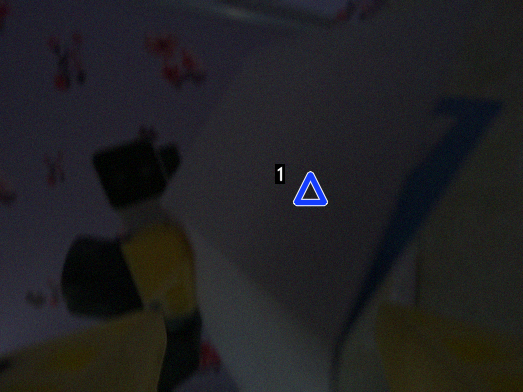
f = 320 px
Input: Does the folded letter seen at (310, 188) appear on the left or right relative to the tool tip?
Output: Right
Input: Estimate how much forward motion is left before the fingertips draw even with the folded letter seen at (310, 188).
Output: 0.5 inches
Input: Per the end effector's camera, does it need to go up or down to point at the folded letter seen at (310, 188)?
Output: Up
